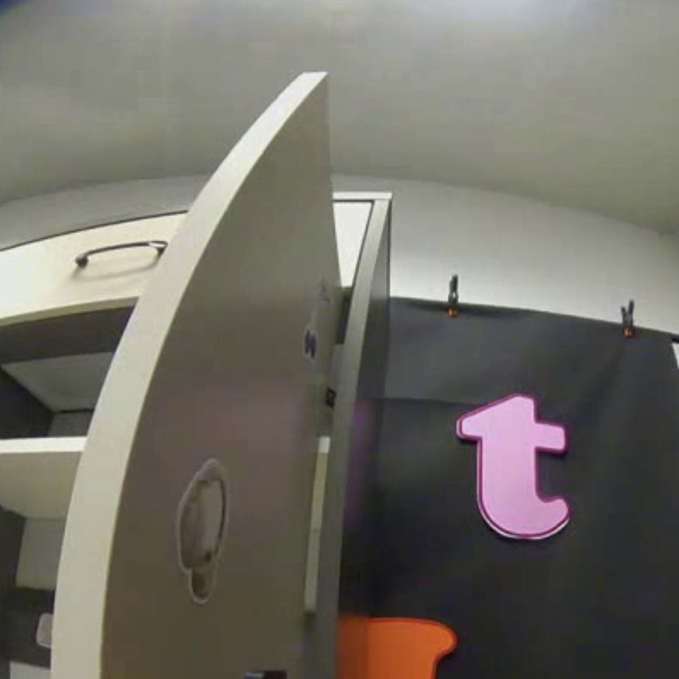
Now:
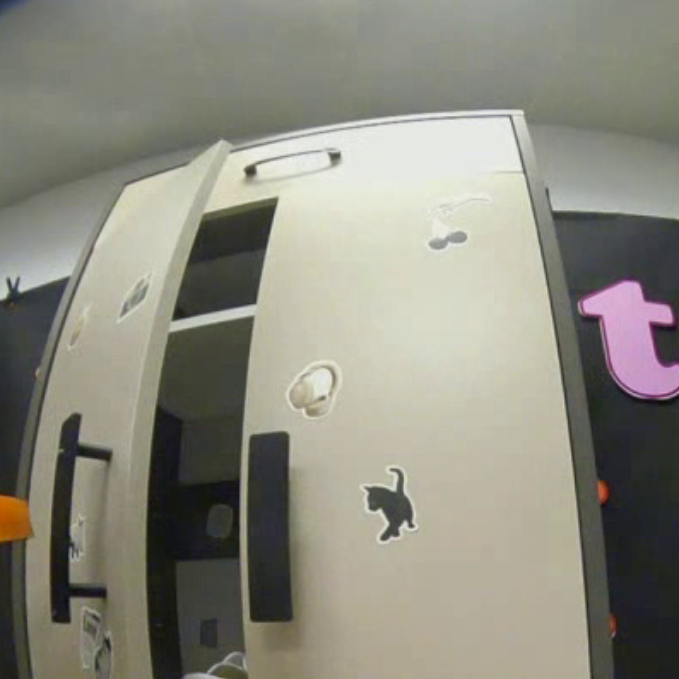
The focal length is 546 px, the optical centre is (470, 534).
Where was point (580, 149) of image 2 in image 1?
[519, 226]
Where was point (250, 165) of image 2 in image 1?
[83, 254]
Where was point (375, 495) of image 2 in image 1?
out of view
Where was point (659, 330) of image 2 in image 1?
[545, 457]
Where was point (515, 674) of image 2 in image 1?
out of view
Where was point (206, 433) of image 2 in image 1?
[44, 534]
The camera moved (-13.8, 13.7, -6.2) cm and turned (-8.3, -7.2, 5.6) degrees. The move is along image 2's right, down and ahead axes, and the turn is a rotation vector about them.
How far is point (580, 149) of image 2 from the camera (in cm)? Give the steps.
Match in image 1: (519, 226)
Lens distortion: too large to triangulate
Depth ~ 148.7 cm
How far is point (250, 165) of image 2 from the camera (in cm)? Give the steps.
Match in image 1: (83, 254)
Lens distortion: too large to triangulate
Depth ~ 46.5 cm
